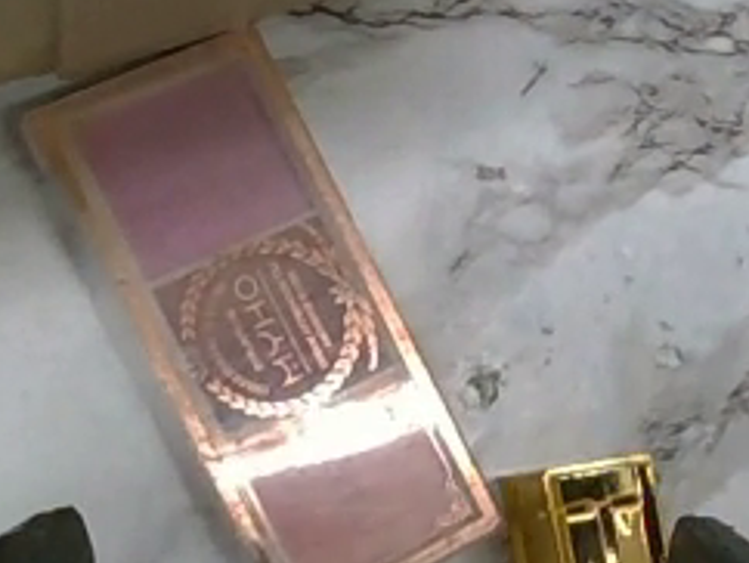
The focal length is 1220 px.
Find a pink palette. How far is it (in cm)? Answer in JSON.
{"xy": [280, 348], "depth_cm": 22.4}
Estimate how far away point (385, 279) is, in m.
0.237
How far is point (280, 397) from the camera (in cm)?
22.3
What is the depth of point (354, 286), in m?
0.229
